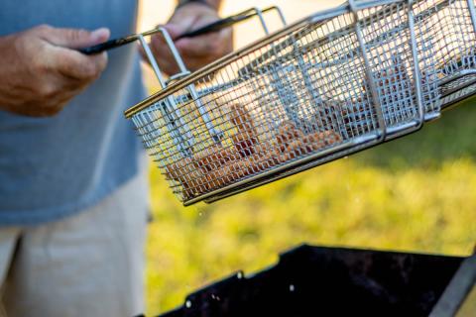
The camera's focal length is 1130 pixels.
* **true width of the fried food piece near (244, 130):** 2.7 centimetres
